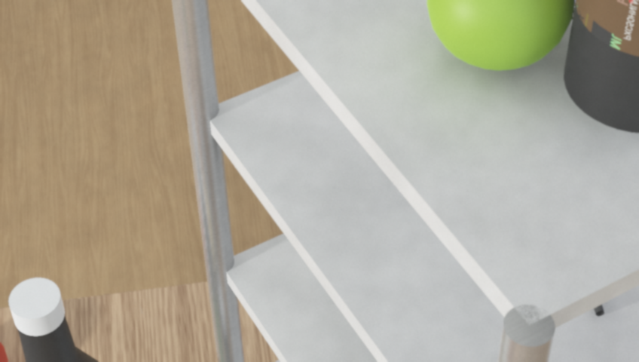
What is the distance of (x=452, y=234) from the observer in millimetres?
495

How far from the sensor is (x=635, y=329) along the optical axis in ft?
2.059

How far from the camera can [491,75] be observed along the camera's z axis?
0.552 meters

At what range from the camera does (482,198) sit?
507 millimetres

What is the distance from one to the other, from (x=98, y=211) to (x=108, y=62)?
0.360 metres

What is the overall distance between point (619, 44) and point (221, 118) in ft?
0.919

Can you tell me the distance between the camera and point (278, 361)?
0.939m

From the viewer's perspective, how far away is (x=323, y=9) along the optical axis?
1.907 feet

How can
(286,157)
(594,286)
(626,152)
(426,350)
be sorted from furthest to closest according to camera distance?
1. (286,157)
2. (426,350)
3. (626,152)
4. (594,286)

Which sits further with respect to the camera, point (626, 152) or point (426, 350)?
point (426, 350)

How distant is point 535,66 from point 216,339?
393mm

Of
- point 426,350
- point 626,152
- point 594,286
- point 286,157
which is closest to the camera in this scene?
point 594,286

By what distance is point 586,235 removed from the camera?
494 mm

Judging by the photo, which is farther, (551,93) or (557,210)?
(551,93)

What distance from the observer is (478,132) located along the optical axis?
1.740 feet

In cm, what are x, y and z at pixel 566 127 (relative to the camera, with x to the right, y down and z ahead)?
(9.8, -2.1, 53.1)

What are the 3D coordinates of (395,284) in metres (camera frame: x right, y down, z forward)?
(0.037, 0.050, 0.648)

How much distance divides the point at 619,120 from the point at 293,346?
1.037 ft

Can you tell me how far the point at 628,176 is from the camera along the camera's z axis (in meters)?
0.513

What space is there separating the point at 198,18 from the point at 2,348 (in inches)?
19.69

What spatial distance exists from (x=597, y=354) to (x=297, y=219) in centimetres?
16.4

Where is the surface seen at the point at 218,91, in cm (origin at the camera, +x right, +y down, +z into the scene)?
(-18.0, -16.0, 239.1)
